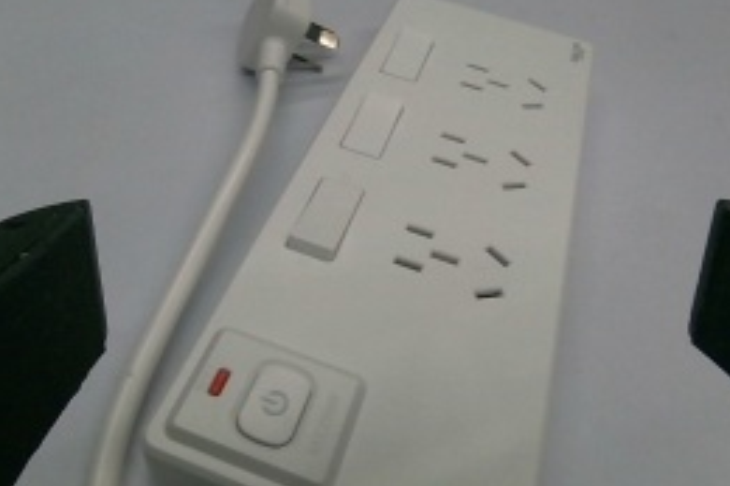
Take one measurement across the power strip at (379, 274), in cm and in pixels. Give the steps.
Physical size ≈ 8.6 cm
Opposite edges: (247, 257), (559, 298)
Size in pixels = √((559 − 247)² + (298 − 257)²) = 315 px
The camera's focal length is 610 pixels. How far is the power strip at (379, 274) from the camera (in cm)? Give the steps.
Distance from the camera = focal length × physical size ÷ size in pixels = 610 × 8.6 ÷ 315 = 16.7 cm
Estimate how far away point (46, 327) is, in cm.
7.6
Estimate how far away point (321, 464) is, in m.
0.129
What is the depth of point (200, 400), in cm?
13.6
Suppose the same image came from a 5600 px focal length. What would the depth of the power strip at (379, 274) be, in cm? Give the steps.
Distance from the camera = focal length × physical size ÷ size in pixels = 5600 × 8.6 ÷ 315 = 152.9 cm
